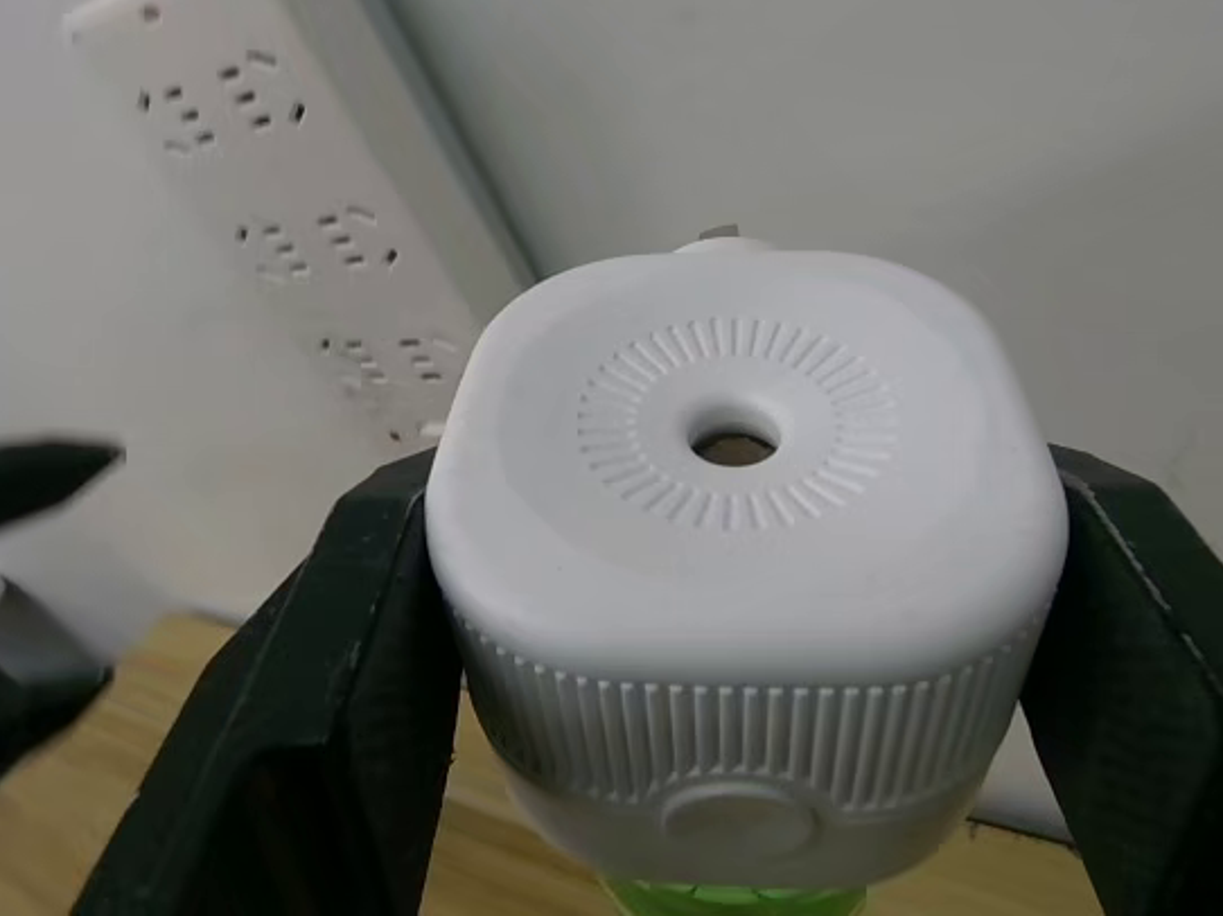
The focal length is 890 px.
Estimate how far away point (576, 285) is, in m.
0.100
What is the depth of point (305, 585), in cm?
6.8
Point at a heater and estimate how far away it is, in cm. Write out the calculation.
Position in the image: (738, 513)
Opposite edges: (436, 577), (1059, 577)
Apparent size = 1059 − 436 = 623 px
True size ≈ 4.9 cm
Distance = focal length × true size ÷ apparent size = 890 × 4.9 ÷ 623 = 7.0 cm
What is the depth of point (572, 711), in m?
0.069
